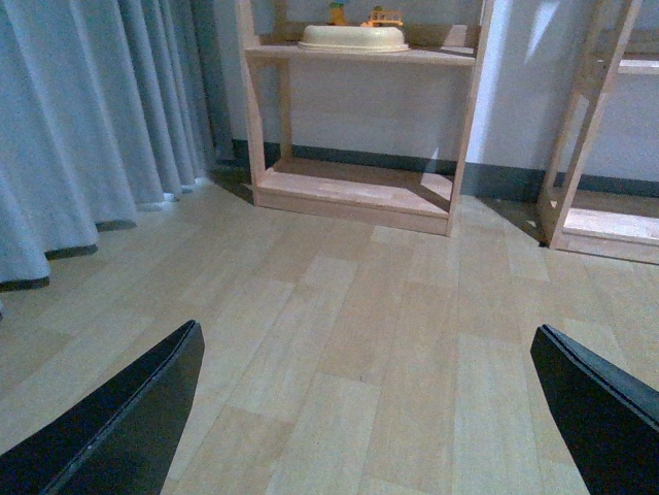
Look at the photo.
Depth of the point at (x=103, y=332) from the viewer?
32 inches
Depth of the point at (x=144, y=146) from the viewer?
46 inches
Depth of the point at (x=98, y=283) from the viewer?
37 inches
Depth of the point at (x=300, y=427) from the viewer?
25 inches
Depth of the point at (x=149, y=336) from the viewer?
32 inches
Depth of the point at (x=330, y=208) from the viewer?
49 inches
